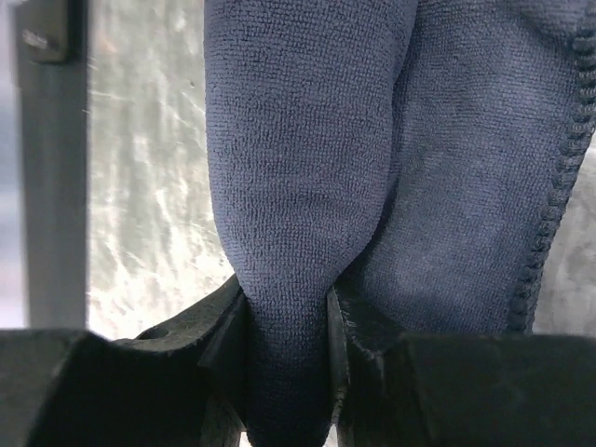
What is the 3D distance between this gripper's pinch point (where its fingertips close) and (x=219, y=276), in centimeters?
6.3

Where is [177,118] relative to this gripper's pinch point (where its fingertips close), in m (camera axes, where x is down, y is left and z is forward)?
(-0.076, 0.066, 0.055)

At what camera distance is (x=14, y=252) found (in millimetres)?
374

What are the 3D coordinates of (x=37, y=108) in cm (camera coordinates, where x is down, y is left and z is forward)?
(-9.5, 22.5, 30.5)

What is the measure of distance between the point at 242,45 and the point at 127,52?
0.550 feet

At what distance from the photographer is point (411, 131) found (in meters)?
0.117

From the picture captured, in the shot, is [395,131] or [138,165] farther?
[138,165]

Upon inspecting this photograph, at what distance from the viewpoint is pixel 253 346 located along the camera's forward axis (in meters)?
0.108

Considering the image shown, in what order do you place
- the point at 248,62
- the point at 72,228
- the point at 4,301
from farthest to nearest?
the point at 4,301 → the point at 72,228 → the point at 248,62

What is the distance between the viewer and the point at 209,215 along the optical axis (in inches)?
7.69

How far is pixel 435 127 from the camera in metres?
0.112

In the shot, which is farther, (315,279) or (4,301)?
(4,301)

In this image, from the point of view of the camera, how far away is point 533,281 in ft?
0.354

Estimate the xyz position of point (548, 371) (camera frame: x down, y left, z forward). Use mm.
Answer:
(13, -21, 31)

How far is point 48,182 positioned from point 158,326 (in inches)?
11.70

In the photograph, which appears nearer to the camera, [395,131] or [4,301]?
[395,131]

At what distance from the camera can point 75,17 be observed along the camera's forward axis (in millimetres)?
260

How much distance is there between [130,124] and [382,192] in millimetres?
187

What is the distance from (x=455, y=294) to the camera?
0.111 meters

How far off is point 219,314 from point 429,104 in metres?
0.087

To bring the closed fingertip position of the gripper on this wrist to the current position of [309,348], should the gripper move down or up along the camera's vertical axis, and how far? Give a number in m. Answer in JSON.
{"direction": "down", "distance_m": 0.019}

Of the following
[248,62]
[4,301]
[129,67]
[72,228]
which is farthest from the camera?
[4,301]

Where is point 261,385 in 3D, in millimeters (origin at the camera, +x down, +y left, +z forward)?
(48, 13, 108)

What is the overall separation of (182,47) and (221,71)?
0.113m

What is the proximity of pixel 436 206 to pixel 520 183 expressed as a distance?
2.4 cm

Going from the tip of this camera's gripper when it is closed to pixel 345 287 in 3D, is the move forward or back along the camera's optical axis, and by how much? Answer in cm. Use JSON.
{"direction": "back", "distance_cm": 3.9}

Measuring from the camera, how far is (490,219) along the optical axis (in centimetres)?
10.7
